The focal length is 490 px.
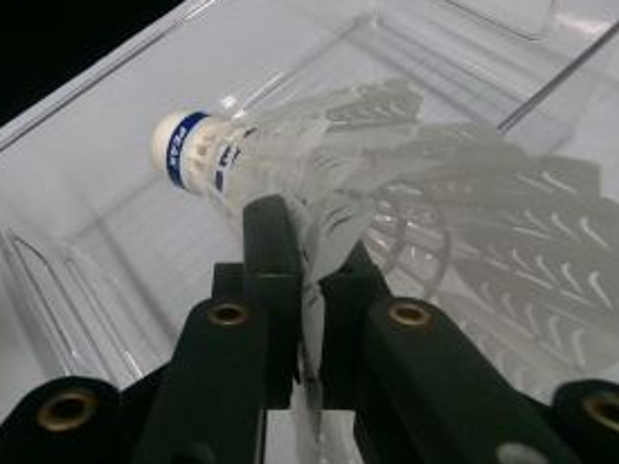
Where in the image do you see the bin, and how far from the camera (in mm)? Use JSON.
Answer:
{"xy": [113, 100], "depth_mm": 331}

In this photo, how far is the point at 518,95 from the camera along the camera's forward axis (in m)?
0.28

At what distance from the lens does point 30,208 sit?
0.966ft

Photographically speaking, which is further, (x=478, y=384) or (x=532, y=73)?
(x=532, y=73)

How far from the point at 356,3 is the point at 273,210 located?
0.28 meters

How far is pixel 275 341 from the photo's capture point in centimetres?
8.2

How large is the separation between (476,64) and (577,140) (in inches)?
2.83

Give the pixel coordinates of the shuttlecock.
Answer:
(361, 167)

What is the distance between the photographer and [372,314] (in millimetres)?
74

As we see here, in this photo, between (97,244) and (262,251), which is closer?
(262,251)

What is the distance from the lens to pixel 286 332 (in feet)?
0.27

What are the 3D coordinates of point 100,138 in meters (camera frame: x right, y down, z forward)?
(-0.141, -0.063, 0.315)

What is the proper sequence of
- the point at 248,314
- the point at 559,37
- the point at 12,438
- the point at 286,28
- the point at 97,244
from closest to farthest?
1. the point at 12,438
2. the point at 248,314
3. the point at 97,244
4. the point at 559,37
5. the point at 286,28

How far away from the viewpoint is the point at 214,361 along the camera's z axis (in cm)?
6.2

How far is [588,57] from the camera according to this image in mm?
189

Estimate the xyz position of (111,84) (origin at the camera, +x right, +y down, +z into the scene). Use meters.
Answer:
(-0.144, -0.108, 0.340)

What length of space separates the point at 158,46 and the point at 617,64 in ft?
0.95

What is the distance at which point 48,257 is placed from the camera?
10.78 inches

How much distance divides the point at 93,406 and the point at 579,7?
0.35 metres
